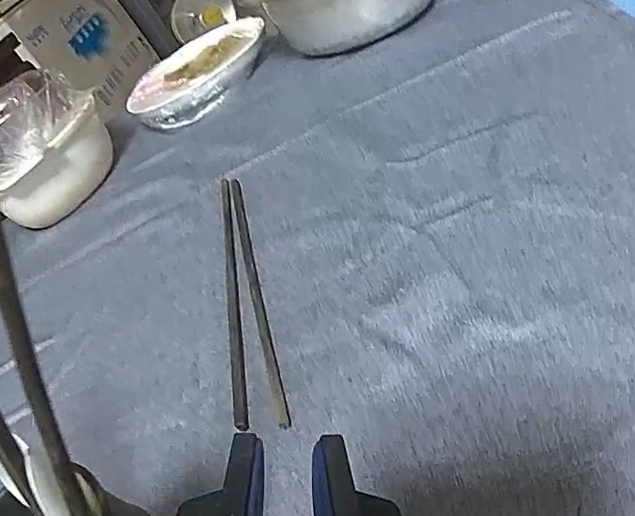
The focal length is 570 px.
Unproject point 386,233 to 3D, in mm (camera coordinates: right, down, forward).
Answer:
(41, -15, 334)

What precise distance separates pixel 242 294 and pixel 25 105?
0.366 m

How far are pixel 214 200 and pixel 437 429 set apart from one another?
28.9cm

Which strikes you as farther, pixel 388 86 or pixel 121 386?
pixel 388 86

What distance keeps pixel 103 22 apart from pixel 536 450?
2.553m

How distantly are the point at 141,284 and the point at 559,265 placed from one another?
0.299 meters

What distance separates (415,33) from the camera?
1.700 ft

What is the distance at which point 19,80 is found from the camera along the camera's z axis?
569mm

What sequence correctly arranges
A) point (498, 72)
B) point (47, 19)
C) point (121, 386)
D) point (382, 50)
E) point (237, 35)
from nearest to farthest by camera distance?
point (121, 386) → point (498, 72) → point (382, 50) → point (237, 35) → point (47, 19)

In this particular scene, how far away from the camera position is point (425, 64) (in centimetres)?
46.6

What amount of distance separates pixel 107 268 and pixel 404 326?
0.959ft

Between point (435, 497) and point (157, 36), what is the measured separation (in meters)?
2.953

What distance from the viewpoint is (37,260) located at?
1.815 feet

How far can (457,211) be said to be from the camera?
1.054ft

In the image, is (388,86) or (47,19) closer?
(388,86)

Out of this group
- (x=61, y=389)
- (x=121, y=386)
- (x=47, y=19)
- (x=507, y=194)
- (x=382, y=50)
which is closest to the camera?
(x=507, y=194)

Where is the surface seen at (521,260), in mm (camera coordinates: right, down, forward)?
(103, 0, 274)

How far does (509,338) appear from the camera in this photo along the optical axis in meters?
0.247

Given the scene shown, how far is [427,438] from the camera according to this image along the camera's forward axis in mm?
230

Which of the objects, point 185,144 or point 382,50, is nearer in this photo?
point 382,50

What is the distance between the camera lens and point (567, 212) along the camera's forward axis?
28.2cm

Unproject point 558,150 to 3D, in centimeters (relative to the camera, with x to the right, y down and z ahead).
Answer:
(14.6, -6.7, 31.8)

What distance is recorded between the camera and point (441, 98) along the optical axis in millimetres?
414
